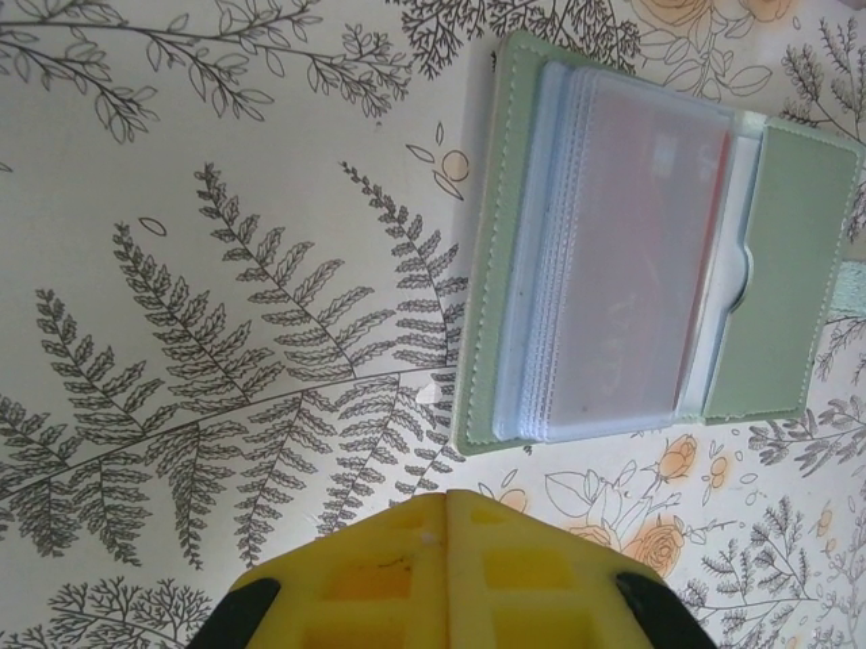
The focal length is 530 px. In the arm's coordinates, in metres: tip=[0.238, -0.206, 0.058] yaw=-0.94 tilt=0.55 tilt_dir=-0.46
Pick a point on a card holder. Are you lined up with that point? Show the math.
Card holder: at (605, 226)
Spot straight below the gripper: (362, 431)
Offset right in the picture ≈ 0.063 m
Offset up in the picture ≈ 0.048 m
Picture right, in the arm's axes = (cos(yaw), sin(yaw)) = (cos(-0.94), sin(-0.94)) = (0.590, -0.808)
Picture up, in the arm's axes = (-sin(yaw), cos(yaw)) = (0.808, 0.590)
Move = offset right × picture right + offset up × picture up = 0.063 × (0.590, -0.808) + 0.048 × (0.808, 0.590) = (0.076, -0.023) m
New position = tip + move = (0.238, -0.206) + (0.076, -0.023) = (0.314, -0.229) m
Distance to move = √(0.076² + (-0.023)²) = 0.079 m
Lined up (within 0.02 m)? 0.079 ≥ 0.02, so no
